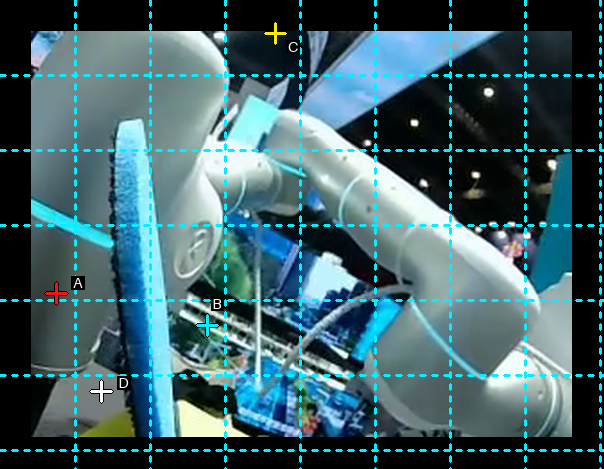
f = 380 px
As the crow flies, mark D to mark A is 0.77 m.
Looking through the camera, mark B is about 2.26 m away.
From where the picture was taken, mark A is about 0.13 m away.
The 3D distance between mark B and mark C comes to 5.04 m.
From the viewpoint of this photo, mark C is 5.56 m away.
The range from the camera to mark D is 0.73 m.
